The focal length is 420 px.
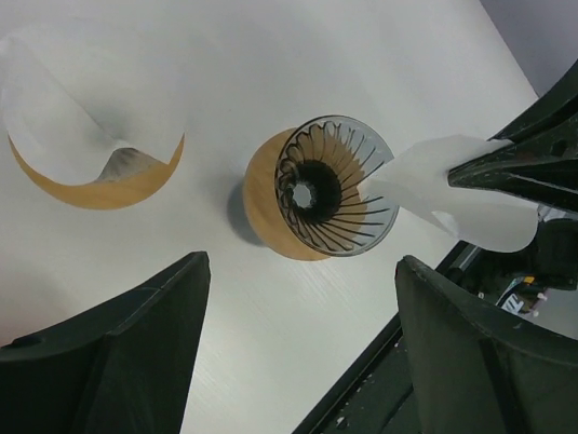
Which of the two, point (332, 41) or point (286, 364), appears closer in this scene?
point (286, 364)

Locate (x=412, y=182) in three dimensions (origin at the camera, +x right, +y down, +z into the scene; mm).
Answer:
(74, -20, 252)

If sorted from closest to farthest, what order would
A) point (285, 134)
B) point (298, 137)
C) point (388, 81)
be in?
point (298, 137) → point (285, 134) → point (388, 81)

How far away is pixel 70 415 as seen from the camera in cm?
6.4

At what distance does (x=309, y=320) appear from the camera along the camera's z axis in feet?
1.70

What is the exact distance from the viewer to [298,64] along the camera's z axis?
1.769 ft

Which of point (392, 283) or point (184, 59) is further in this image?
point (392, 283)

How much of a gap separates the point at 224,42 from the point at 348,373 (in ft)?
1.43

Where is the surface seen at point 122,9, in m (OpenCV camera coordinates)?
(-0.184, -0.230, 0.463)

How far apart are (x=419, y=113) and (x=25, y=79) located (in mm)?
504

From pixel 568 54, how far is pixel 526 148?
0.62m

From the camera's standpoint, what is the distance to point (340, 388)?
1.734ft

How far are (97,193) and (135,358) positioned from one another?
0.25m

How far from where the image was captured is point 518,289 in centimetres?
64.5

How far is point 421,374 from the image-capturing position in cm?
11.7

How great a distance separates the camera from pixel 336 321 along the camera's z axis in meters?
0.53

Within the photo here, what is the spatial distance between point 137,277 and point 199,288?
34.0 centimetres

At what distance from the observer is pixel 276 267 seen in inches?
20.01

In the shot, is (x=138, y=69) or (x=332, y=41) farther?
(x=332, y=41)

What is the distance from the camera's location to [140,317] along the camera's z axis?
91 millimetres

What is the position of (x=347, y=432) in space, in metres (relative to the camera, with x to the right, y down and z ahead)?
(0.073, 0.268, 0.522)

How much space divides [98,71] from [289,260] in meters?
0.31

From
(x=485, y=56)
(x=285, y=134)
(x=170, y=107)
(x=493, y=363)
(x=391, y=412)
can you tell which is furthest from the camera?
(x=485, y=56)
